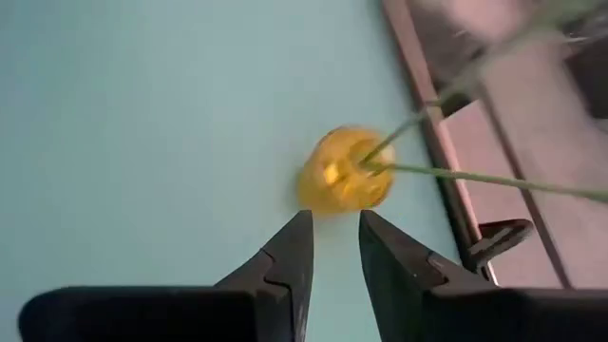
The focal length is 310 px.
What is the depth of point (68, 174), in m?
0.251
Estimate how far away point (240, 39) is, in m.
0.333
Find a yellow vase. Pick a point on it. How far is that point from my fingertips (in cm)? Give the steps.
Where the fingertips would meet: at (338, 225), depth ≈ 10.9 cm
Yellow vase: at (340, 186), depth ≈ 25.3 cm
Ahead = object depth − fingertip depth = 25.3 − 10.9 = 14.4 cm
Right of the fingertips ≈ 1.6 cm
Down from the fingertips ≈ -0.8 cm
Distance = √(ahead² + right² + down²) = √(14.4² + 1.6² + (-0.8)²) = 14.5 cm
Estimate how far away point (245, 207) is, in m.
0.289
